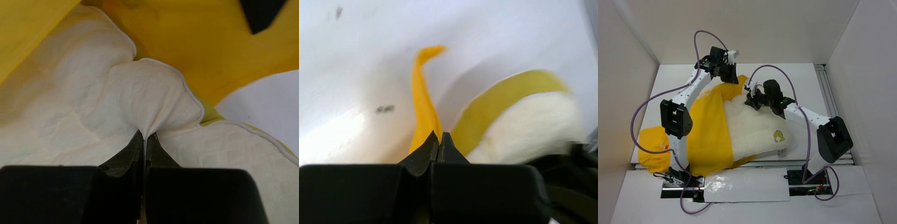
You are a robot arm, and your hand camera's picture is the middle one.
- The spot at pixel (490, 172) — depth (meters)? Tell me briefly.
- Estimated at 0.034 m.
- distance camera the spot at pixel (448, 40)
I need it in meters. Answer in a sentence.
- I'd estimate 0.351 m.
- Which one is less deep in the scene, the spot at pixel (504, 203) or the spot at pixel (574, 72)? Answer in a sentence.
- The spot at pixel (504, 203) is closest.
